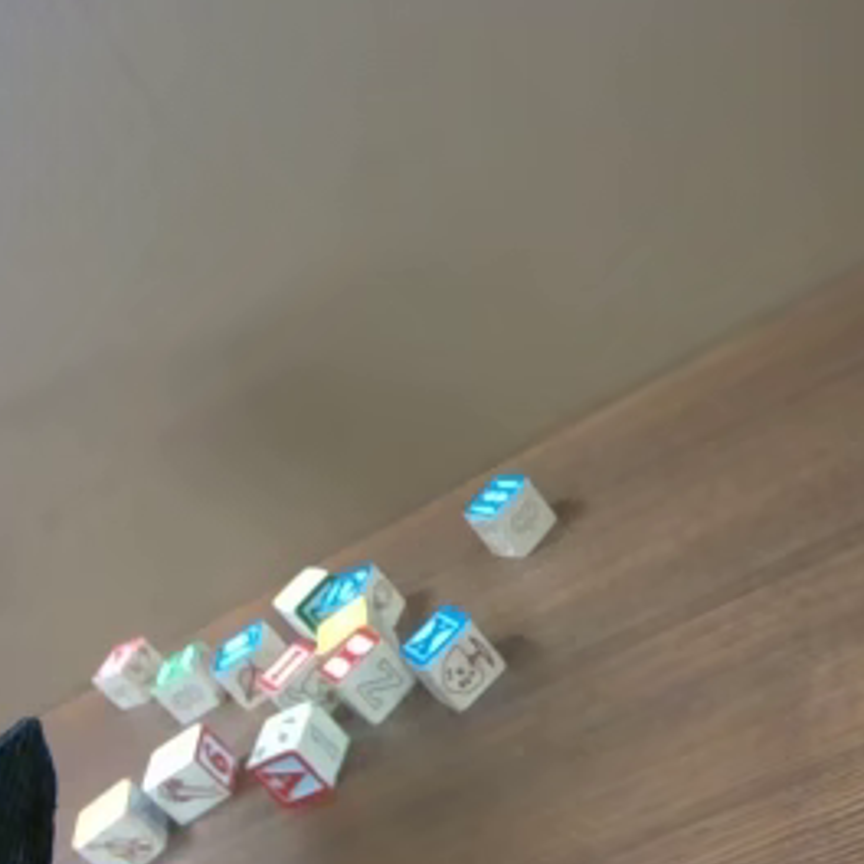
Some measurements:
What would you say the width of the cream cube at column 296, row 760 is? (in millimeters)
40 millimeters
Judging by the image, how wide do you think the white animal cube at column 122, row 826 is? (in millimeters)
39 millimeters
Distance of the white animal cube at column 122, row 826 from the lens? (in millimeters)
505 millimeters
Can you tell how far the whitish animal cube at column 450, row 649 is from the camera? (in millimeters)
459 millimeters
